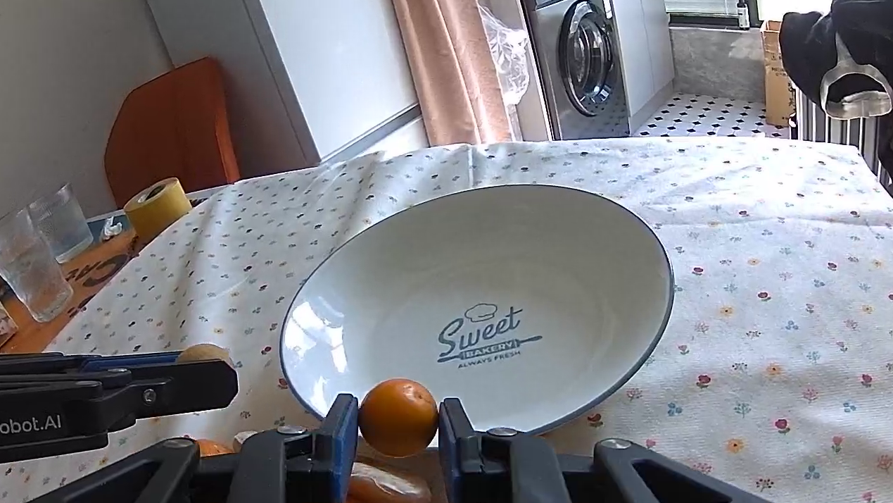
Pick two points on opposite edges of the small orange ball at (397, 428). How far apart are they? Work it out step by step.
Actual size ≈ 2.1 cm
Endpoints: (397, 378), (397, 456)
Size in the image = 456 − 378 = 78 px
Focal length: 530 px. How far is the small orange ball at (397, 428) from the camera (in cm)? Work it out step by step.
Distance from the camera = focal length × actual size / size in the image = 530 × 2.1 / 78 = 14.3 cm
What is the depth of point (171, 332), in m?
0.390
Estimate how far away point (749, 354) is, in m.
0.214
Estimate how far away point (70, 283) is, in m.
0.580
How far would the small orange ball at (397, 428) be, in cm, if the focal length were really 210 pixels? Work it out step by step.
Distance from the camera = focal length × actual size / size in the image = 210 × 2.1 / 78 = 5.7 cm
